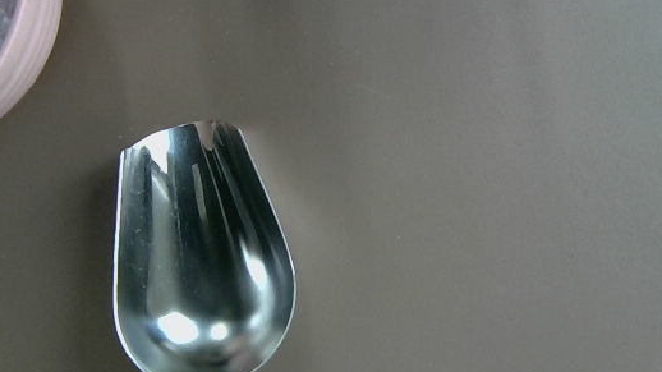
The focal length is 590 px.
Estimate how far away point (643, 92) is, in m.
0.356
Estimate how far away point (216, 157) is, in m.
0.345
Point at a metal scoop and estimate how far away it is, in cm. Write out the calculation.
Position in the image: (202, 263)
Opposite edges: (114, 291), (294, 291)
Span in pixels = 294 − 114 = 180 px
Actual span ≈ 9.7 cm
Distance from the camera = focal length × actual span / span in pixels = 590 × 9.7 / 180 = 31.8 cm
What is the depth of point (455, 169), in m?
0.354
